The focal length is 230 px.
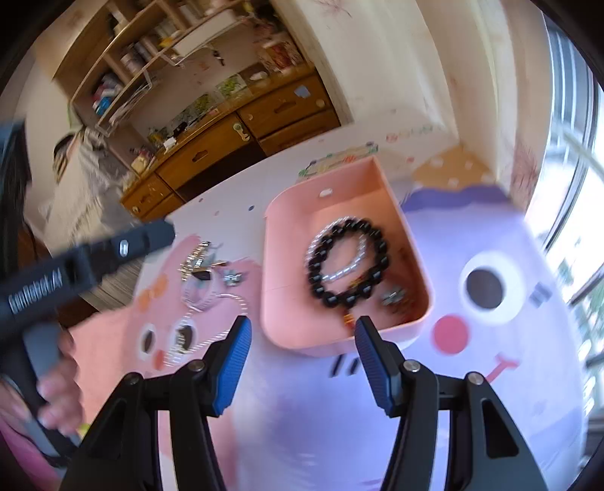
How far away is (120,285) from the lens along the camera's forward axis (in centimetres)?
133.5

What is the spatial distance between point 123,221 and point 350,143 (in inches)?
52.70

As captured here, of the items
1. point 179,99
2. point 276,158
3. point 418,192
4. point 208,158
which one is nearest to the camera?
point 418,192

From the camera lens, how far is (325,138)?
0.38 meters

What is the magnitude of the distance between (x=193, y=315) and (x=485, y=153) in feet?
1.42

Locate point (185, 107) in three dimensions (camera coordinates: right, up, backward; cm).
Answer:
(-72.6, 94.0, -106.0)

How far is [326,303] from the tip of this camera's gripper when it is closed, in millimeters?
65

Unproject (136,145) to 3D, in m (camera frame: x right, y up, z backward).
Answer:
(-1.078, 0.742, -1.070)

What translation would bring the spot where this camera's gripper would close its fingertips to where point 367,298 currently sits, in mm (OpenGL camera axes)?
(52, 4, -57)

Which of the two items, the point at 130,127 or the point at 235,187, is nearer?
the point at 235,187

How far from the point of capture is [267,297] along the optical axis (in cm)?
19.2

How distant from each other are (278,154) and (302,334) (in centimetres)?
35.8

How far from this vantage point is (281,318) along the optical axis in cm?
19.6

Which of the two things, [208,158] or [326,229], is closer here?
[326,229]

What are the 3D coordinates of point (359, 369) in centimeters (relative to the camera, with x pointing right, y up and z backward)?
(4.5, -8.8, -16.9)

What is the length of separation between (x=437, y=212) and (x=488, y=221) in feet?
0.19

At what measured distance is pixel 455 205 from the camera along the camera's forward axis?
0.20 m

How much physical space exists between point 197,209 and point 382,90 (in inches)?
17.72

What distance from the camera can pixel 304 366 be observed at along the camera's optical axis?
7.48 inches

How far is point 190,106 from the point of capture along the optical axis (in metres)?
1.06

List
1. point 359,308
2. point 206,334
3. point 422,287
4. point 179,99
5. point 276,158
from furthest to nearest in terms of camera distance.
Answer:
point 179,99 → point 276,158 → point 206,334 → point 359,308 → point 422,287

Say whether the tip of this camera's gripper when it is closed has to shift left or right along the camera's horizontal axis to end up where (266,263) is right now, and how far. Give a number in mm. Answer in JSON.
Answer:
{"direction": "left", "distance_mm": 35}

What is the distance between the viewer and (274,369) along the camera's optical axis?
20.0 centimetres

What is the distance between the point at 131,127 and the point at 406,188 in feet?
5.55

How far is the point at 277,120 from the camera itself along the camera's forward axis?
771 millimetres

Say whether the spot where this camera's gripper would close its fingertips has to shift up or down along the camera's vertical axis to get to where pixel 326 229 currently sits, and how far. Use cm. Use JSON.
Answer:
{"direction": "up", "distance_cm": 7.1}
